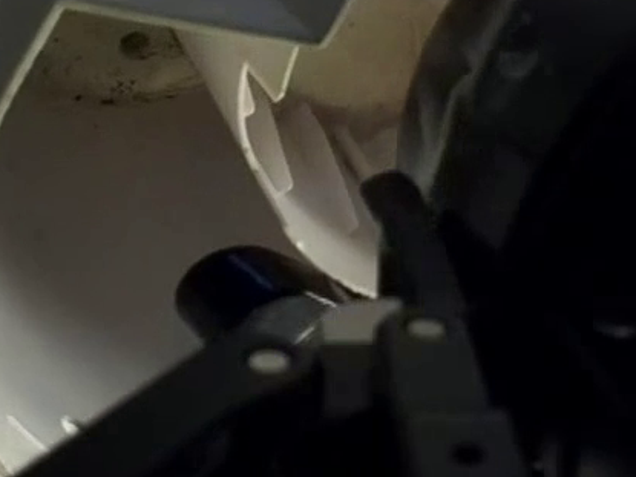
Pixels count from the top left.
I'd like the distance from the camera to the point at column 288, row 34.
7.3 in
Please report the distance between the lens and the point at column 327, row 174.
12.0 in
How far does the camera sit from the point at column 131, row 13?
7.3 in
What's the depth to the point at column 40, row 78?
16.4 in
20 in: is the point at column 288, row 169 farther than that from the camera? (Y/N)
N
